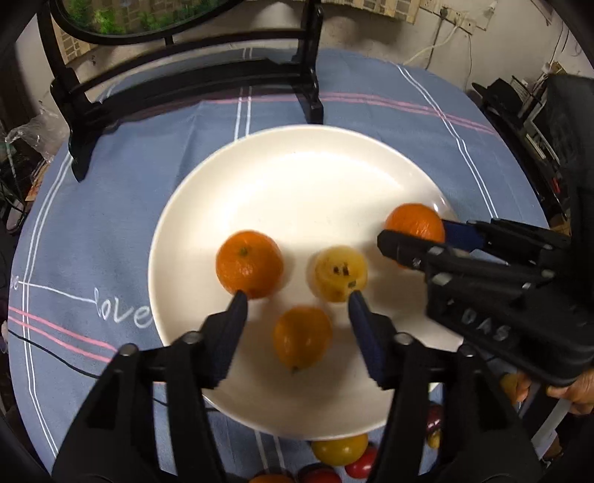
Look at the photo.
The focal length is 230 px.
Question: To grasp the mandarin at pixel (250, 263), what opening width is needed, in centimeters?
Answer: 4.4 cm

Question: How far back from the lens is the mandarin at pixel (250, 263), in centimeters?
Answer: 13.3 cm

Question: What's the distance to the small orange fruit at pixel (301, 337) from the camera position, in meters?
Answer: 0.120 m

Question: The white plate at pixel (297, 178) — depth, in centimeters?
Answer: 20.0 cm

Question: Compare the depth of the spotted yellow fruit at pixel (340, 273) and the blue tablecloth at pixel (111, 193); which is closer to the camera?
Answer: the spotted yellow fruit

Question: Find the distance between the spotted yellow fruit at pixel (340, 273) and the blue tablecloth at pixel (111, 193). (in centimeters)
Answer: 24.7 cm

